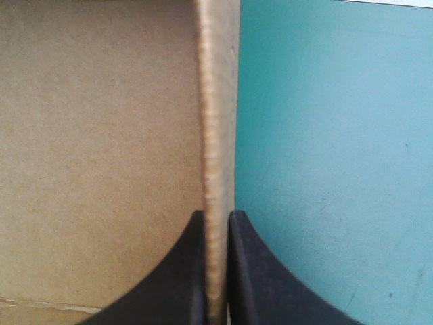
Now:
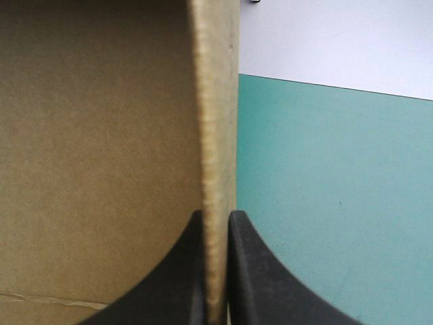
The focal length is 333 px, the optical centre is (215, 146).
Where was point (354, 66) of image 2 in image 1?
out of view
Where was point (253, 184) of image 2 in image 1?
[300, 125]
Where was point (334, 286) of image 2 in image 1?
[394, 238]
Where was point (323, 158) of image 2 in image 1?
[386, 92]
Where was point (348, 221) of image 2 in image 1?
[415, 166]
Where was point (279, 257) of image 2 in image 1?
[330, 205]
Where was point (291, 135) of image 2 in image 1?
[348, 67]
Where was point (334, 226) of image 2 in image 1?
[397, 171]
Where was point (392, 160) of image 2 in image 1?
out of view
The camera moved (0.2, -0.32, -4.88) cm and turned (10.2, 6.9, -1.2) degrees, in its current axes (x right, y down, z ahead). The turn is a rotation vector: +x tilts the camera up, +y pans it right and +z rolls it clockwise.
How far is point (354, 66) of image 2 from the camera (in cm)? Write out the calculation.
Match in image 1: out of view, so can't triangulate
Estimated depth ≈ 57.6 cm
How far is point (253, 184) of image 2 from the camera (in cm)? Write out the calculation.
Match in image 1: (300, 125)
Lens distortion: small
Corrected for the turn = (300, 125) rotated by (-10.2, -6.9, 1.2) degrees = (258, 186)
Parallax in x = 258 − 253 = 5 px, too small to triangulate
Estimated depth ≈ 50.8 cm
